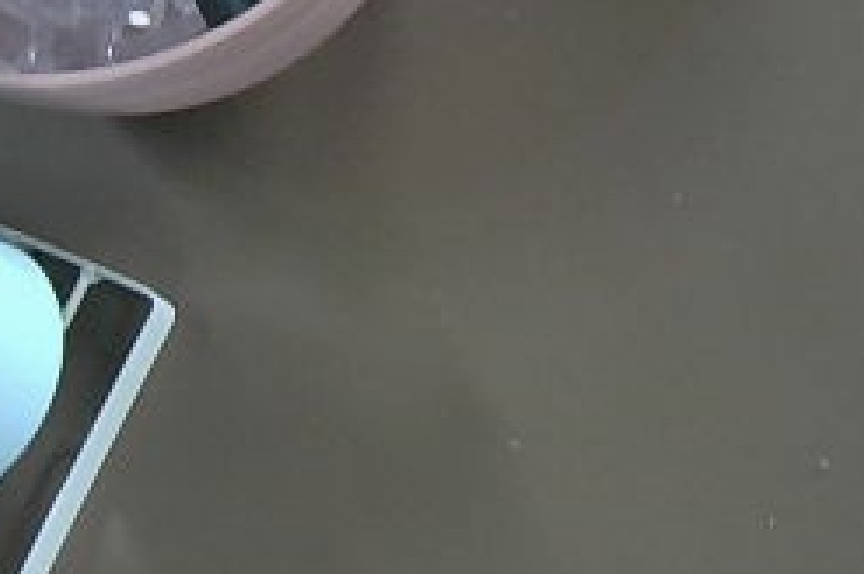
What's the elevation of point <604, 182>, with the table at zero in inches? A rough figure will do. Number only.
0
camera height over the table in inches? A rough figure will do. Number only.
19
